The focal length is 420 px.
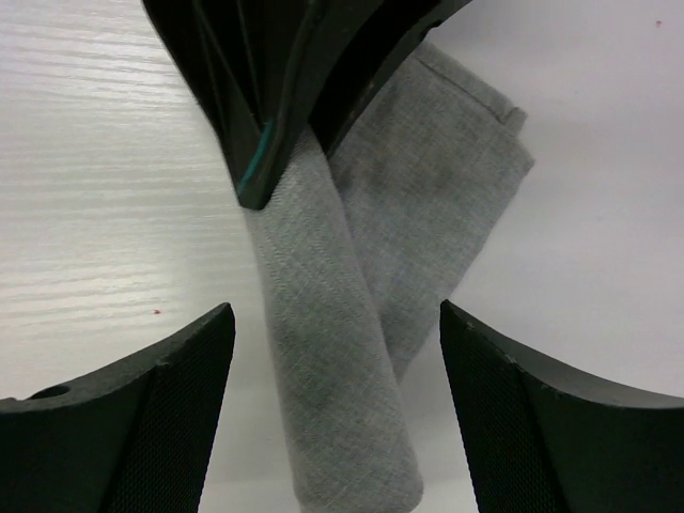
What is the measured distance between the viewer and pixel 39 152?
16.3 cm

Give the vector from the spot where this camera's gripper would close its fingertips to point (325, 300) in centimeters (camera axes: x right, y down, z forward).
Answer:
(-0.3, -0.5, 0.0)

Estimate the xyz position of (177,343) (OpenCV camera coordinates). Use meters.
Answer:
(-0.042, 0.022, 0.108)

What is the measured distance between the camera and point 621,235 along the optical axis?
0.224 meters

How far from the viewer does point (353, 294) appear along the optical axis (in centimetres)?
15.3

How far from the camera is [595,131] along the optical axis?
0.703 ft

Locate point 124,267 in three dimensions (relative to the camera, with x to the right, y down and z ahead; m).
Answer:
(-0.090, 0.004, 0.174)

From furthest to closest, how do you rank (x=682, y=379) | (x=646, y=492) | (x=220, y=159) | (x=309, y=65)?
(x=682, y=379), (x=220, y=159), (x=309, y=65), (x=646, y=492)

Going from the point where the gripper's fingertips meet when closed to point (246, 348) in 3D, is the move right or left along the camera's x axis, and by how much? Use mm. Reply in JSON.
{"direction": "left", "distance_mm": 40}

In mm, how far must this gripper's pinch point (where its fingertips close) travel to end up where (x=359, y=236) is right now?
54

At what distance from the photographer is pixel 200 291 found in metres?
0.181

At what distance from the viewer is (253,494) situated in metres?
0.196

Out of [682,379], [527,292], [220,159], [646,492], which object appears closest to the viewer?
[646,492]

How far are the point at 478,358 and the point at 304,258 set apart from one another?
0.068 metres

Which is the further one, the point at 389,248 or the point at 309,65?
the point at 389,248

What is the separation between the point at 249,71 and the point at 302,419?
0.119 meters

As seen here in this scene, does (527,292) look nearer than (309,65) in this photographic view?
No

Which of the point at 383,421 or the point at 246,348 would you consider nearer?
the point at 383,421

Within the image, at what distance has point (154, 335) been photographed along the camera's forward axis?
0.587 feet

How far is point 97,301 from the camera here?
173 millimetres

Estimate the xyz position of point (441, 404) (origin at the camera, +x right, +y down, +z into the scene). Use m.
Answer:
(0.052, 0.075, 0.212)

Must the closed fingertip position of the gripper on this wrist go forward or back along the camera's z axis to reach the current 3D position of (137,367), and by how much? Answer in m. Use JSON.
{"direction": "back", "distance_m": 0.056}

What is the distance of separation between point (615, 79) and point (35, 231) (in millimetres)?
280

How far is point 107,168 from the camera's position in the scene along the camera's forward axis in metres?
0.168

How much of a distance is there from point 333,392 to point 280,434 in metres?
0.061

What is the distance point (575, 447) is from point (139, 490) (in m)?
0.079

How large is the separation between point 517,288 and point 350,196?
0.100 m
